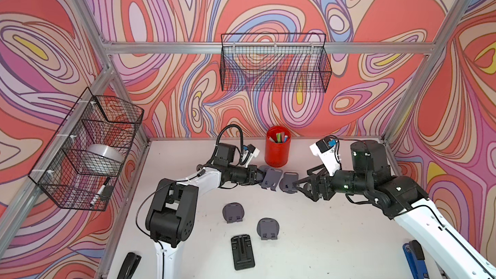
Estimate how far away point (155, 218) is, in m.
0.562
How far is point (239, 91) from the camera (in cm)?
107.5
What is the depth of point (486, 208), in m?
0.727
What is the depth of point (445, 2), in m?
0.814
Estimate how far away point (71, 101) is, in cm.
76.1
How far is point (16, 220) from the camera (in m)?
0.568
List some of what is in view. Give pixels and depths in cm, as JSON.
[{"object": "black rectangular phone holder", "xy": [241, 245], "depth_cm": 87.1}, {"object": "silver tape roll", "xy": [105, 160], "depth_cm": 71.0}]
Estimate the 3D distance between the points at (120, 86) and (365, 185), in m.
0.967
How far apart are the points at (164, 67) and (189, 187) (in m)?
0.624
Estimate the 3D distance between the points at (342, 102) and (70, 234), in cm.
111.9
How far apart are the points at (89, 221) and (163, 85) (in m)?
0.580
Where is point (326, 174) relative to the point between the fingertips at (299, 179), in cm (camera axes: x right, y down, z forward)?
5.0, -1.8, -9.0
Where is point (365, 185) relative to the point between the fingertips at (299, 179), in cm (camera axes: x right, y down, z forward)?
12.3, 0.5, -13.7
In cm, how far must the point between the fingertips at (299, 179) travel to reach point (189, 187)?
30.2
